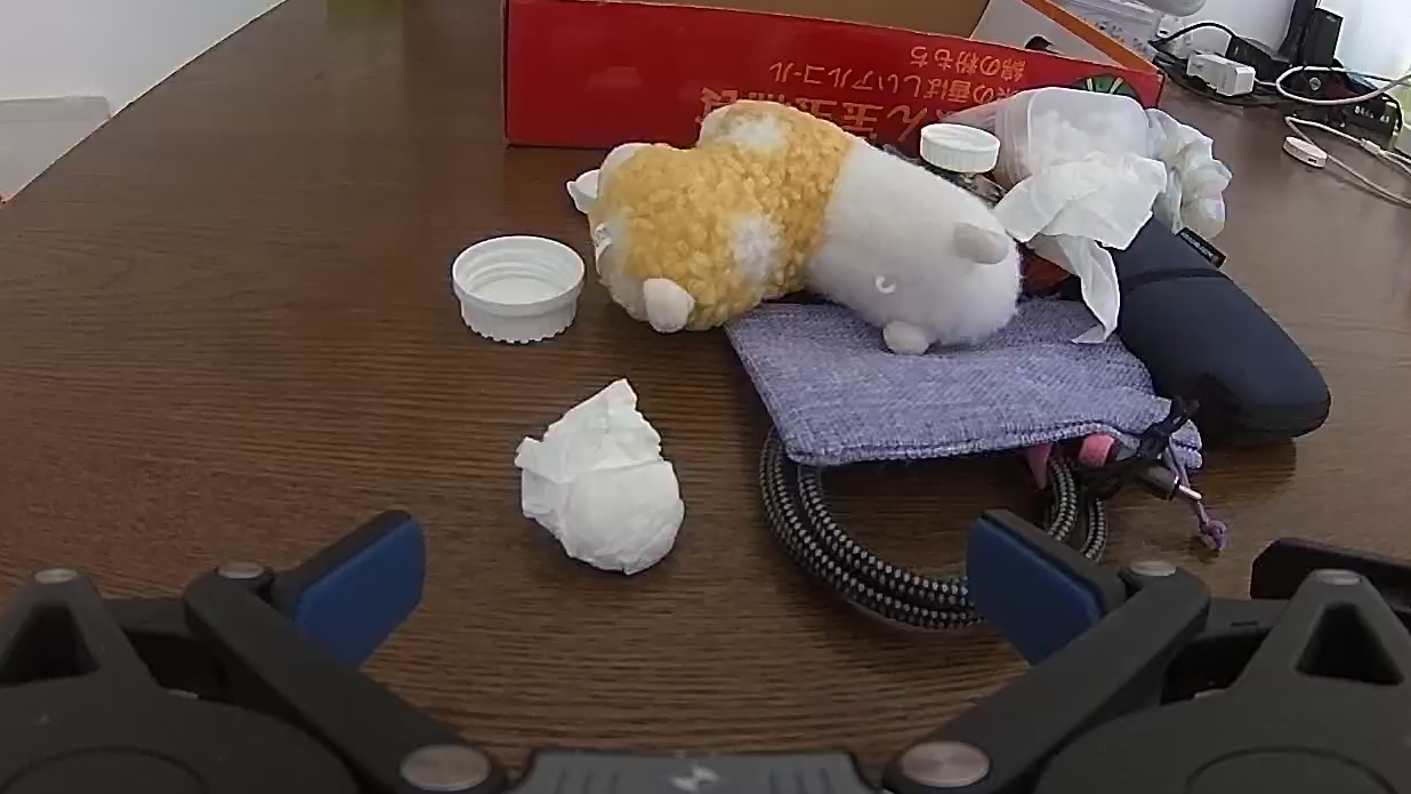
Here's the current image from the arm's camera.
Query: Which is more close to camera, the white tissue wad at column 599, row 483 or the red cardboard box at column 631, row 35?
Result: It's the white tissue wad.
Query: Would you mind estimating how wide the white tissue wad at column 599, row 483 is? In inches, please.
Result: 1.2 in or so.
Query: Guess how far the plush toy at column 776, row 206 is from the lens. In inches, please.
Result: Looks like 10.1 in.
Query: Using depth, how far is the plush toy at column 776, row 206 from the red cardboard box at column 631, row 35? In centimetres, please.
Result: Estimated: 14.2 cm.
